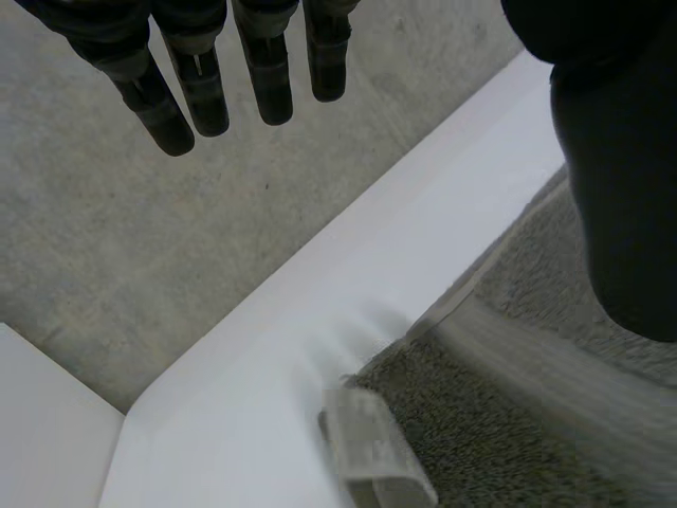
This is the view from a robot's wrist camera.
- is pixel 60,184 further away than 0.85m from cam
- no
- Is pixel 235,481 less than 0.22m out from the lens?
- no
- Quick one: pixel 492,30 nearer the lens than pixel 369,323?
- no
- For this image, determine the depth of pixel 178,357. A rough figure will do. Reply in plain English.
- 0.58m from the camera.
